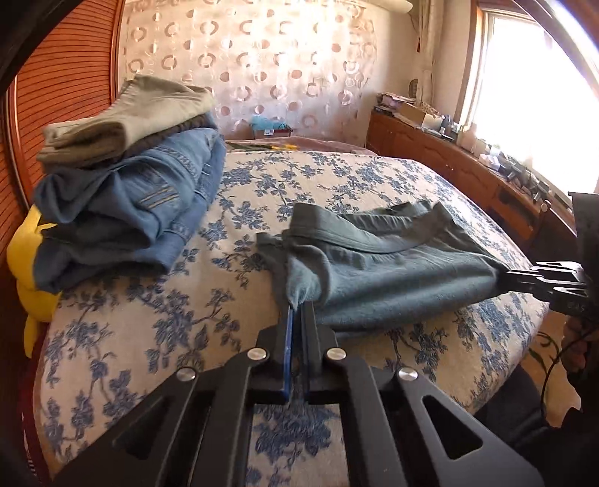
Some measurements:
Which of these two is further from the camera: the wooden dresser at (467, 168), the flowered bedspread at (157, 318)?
I'd go with the wooden dresser.

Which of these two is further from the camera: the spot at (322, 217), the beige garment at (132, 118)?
I'd go with the spot at (322, 217).

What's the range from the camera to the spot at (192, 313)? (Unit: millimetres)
The camera is 155 millimetres from the spot at (192, 313).

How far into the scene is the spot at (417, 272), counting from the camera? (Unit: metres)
The camera is 0.164 metres from the spot at (417, 272).

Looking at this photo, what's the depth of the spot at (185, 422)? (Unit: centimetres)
Somewhere near 4.5 centimetres.

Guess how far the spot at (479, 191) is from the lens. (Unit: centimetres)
The spot at (479, 191) sits about 107.9 centimetres away.

